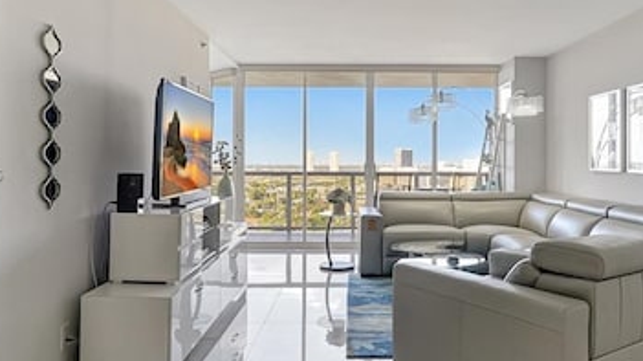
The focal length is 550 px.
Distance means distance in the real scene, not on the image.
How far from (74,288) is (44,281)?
28cm

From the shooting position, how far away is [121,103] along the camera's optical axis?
3597mm

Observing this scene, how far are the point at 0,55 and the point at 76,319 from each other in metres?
1.38

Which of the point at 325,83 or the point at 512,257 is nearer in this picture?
the point at 512,257

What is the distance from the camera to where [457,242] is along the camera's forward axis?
17.3ft

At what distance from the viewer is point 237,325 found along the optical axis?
401 cm

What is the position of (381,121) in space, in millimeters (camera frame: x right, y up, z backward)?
(834, 797, -7431)

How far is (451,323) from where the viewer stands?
8.20 feet

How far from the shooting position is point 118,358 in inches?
112

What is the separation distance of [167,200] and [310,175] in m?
4.01

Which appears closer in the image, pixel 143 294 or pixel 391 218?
pixel 143 294

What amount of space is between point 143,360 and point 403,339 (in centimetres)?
133

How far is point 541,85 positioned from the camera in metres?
6.57

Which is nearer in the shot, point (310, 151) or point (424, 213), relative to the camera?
point (424, 213)

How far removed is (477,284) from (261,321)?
214 cm

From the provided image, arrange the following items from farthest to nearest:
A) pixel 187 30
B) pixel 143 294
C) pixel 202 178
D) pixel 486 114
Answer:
pixel 486 114, pixel 187 30, pixel 202 178, pixel 143 294

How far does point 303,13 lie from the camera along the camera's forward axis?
479 centimetres

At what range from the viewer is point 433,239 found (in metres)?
5.40

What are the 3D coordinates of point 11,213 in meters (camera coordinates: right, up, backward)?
(-1.31, -0.14, -2.42)

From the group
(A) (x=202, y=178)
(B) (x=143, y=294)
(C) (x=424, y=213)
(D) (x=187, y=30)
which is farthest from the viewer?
(C) (x=424, y=213)

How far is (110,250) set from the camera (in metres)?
3.15

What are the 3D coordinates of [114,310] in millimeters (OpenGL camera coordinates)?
(-1045, -661, -2869)

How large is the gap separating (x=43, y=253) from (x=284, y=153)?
5040 millimetres
